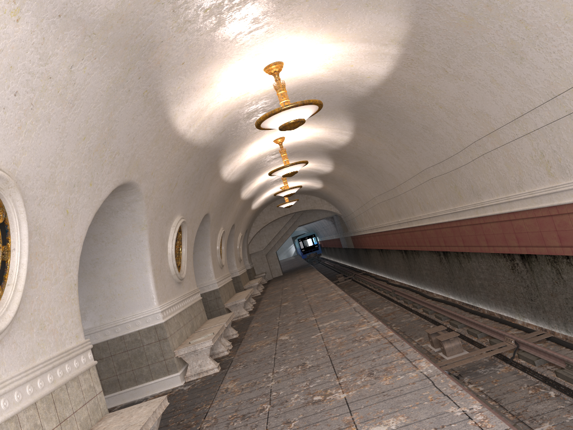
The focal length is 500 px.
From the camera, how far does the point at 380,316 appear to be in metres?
13.9

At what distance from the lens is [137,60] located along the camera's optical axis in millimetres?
4665

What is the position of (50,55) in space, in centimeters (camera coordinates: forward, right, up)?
(353, -168, 113)

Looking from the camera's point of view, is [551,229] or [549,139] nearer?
[549,139]

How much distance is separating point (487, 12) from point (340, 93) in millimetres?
3923

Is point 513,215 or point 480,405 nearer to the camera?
point 480,405

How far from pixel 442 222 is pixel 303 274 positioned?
1296cm

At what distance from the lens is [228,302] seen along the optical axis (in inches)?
549

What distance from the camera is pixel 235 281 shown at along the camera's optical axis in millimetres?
19472

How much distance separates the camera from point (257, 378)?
6.38 metres

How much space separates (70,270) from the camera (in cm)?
473

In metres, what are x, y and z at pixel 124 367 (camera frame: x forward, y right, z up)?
(7.47, -2.44, -2.29)

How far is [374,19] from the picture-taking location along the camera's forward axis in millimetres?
5902

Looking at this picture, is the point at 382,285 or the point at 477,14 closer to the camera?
the point at 477,14

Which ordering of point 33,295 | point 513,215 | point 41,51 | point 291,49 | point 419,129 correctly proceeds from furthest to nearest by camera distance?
point 419,129
point 513,215
point 291,49
point 33,295
point 41,51

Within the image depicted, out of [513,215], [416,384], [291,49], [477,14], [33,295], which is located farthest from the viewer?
[513,215]

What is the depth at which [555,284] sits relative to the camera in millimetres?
7219

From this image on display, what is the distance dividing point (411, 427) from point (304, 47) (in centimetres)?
495

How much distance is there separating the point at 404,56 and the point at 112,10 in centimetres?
417

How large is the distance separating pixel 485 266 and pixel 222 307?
697 centimetres

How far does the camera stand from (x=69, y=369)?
170 inches

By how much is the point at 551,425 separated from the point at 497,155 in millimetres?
3738

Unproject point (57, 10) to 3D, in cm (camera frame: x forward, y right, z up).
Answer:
(331, -153, 137)
